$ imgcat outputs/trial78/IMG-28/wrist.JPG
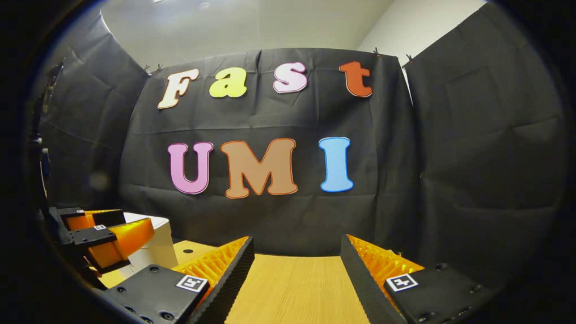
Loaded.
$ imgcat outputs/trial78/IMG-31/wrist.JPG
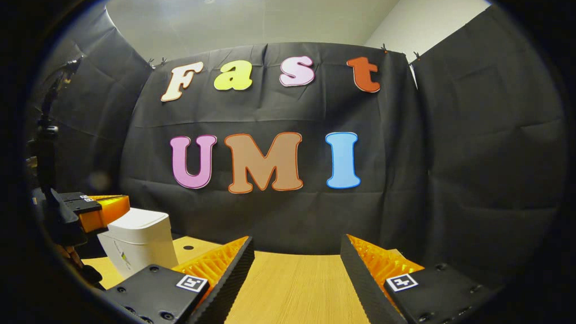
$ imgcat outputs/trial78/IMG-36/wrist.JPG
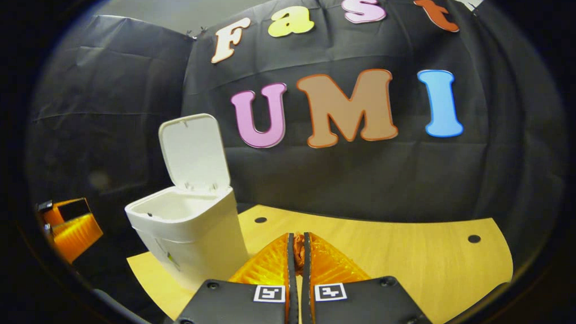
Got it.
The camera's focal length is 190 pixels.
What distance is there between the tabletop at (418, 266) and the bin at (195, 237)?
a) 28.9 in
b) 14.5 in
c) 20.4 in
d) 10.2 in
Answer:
c
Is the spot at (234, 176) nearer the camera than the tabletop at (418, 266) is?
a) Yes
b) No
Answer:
b
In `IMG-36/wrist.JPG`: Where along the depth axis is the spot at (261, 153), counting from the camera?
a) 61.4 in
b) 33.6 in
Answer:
b
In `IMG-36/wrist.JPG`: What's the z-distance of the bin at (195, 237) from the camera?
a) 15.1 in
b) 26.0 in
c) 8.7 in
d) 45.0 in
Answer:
c
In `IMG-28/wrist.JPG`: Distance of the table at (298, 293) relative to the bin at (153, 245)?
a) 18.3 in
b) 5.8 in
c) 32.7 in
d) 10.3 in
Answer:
a
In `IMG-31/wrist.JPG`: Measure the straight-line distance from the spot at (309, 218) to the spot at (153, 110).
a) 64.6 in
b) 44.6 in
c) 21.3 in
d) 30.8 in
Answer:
b
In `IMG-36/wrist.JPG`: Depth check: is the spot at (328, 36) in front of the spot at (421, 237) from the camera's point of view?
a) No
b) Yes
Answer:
a
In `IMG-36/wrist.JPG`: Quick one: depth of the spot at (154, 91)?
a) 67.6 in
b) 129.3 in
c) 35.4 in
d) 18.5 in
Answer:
c
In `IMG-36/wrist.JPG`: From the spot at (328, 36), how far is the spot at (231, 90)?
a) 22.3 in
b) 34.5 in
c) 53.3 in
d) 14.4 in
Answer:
a
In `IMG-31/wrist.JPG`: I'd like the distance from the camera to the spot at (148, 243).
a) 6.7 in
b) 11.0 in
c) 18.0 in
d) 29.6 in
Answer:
b
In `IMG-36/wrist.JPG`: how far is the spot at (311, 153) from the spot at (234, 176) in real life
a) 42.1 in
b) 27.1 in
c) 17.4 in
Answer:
c
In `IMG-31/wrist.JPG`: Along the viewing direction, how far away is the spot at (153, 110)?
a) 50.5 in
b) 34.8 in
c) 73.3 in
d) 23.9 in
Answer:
b
